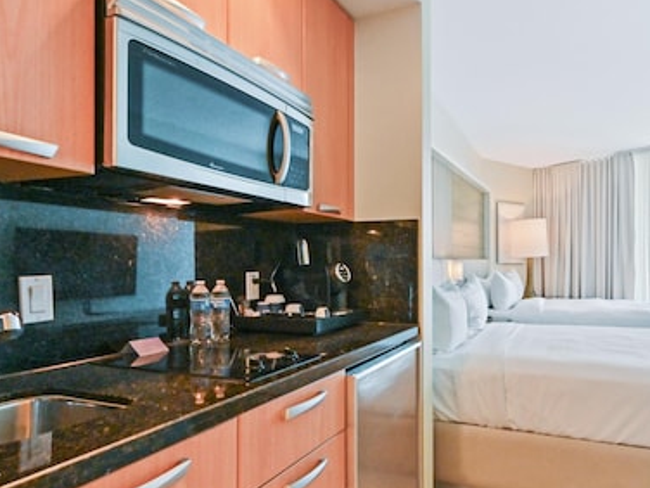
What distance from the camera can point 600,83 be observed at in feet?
9.82

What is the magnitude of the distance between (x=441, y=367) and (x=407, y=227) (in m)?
0.78

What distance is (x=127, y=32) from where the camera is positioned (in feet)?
3.37

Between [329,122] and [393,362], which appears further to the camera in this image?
[329,122]

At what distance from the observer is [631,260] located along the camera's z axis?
15.1 ft

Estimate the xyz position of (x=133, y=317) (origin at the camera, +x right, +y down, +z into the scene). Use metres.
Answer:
(-0.56, 0.23, 1.49)

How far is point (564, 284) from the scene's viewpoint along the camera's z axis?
5.21m

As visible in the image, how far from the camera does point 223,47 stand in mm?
1247

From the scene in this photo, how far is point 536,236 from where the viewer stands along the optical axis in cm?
515

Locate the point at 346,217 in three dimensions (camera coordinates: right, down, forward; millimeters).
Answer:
(111, -114, 1908)

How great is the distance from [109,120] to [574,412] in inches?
77.8

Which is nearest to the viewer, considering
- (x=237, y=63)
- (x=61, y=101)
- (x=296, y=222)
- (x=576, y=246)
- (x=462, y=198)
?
(x=61, y=101)

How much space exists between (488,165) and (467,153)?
2.90ft

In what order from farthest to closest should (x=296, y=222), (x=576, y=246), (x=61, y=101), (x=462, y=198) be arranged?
(x=576, y=246)
(x=462, y=198)
(x=296, y=222)
(x=61, y=101)

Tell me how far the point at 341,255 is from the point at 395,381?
65 centimetres

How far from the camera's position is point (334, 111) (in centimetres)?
186

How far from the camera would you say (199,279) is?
1713mm

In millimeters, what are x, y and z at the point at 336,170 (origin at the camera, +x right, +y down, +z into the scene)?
(65, -301, 1846)

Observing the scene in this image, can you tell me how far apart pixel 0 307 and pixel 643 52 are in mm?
3360

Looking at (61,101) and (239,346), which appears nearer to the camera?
(61,101)

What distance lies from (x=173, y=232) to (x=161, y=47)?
0.69 metres

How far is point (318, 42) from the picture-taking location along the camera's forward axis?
175 cm
